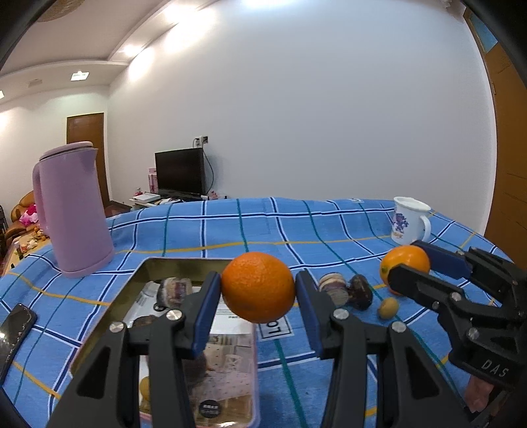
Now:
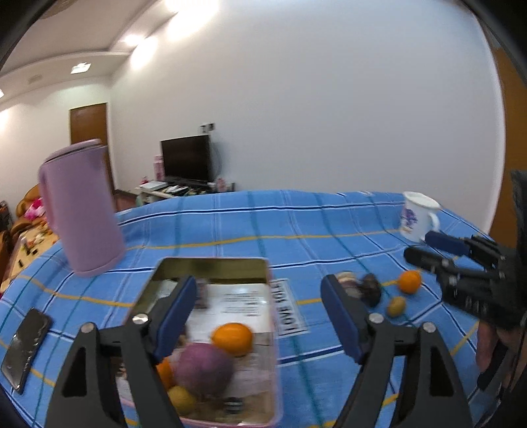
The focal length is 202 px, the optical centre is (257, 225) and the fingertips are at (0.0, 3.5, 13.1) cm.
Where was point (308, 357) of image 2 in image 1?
[294, 360]
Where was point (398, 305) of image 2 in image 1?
[389, 307]
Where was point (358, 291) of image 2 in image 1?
[346, 293]
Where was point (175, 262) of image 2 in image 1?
[160, 263]
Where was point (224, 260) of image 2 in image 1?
[207, 262]
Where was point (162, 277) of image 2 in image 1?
[148, 279]
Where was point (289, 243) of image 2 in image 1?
[276, 248]
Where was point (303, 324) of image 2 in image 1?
[288, 327]
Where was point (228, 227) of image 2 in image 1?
[215, 233]
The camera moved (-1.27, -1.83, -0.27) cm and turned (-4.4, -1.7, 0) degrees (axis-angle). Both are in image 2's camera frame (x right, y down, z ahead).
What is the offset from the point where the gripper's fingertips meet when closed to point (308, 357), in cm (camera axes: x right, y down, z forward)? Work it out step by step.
Match in image 1: (294, 360)
Lens distortion: too large to triangulate
Estimated depth ≈ 16.7 cm
Right of the camera ≈ 5.1 cm
Down from the camera ≈ 13.3 cm
Offset = (right, down, depth) − fingertips = (5.1, 13.3, 16.7) − (0.0, 3.5, 13.1) = (5.1, 9.8, 3.6) cm
Between the fingers? no
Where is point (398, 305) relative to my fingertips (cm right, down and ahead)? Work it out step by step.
Match in image 1: (389, 307)
Lens distortion: too large to triangulate
Estimated depth ≈ 19.0 cm
Right of the camera ≈ 17.4 cm
Down from the camera ≈ 10.0 cm
Offset = (right, down, depth) − fingertips = (17.4, 10.0, 19.0) − (0.0, 3.5, 13.1) = (17.4, 6.5, 5.9) cm
Between the fingers? no
